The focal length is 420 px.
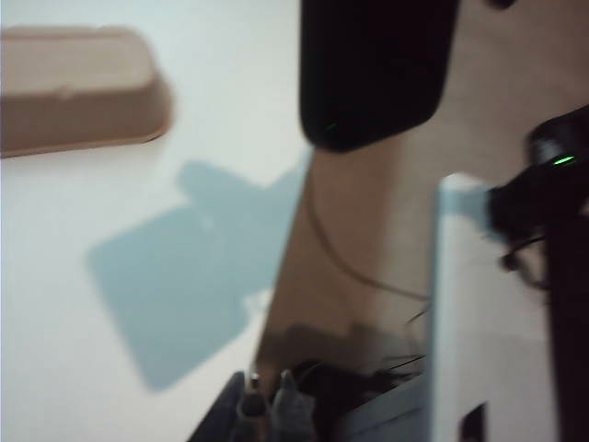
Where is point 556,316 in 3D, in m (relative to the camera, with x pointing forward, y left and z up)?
(0.456, -0.275, -0.102)

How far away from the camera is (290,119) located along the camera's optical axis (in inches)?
18.75

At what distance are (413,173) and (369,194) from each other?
244mm

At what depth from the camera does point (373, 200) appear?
4.825 ft

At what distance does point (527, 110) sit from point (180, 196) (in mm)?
2149

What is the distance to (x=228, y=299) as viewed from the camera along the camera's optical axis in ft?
1.17

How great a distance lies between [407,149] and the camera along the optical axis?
1655mm

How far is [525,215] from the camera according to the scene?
46.1cm

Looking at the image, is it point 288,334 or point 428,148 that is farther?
point 428,148

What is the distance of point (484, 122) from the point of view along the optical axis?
6.259 feet

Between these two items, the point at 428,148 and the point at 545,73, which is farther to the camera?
the point at 545,73

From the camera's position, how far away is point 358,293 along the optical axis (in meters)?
1.28

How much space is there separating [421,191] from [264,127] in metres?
1.22

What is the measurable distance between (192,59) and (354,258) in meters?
0.96

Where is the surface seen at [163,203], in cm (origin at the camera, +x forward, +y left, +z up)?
(37.6, 12.5, 1.6)

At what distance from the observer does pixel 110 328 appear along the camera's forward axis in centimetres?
31.5

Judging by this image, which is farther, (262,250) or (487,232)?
(487,232)
